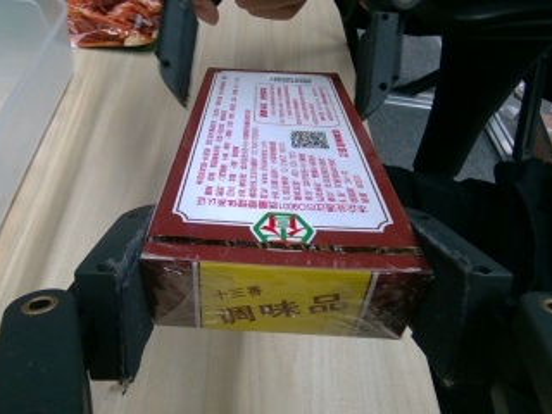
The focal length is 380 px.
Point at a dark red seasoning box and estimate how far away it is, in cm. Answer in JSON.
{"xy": [282, 254], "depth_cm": 7.5}
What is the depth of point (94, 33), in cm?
30.9
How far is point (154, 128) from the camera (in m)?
0.258
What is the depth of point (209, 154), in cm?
10.1
